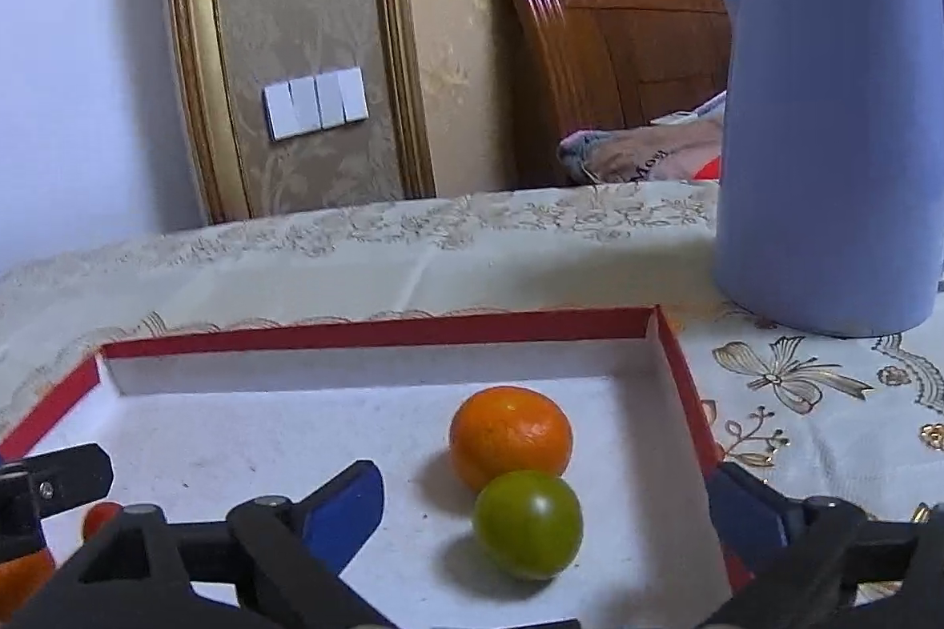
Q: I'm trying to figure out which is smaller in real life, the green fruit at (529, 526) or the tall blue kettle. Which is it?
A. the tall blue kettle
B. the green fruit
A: B
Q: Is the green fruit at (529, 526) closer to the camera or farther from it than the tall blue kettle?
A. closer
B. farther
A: A
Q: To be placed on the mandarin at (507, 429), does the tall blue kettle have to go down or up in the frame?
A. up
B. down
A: B
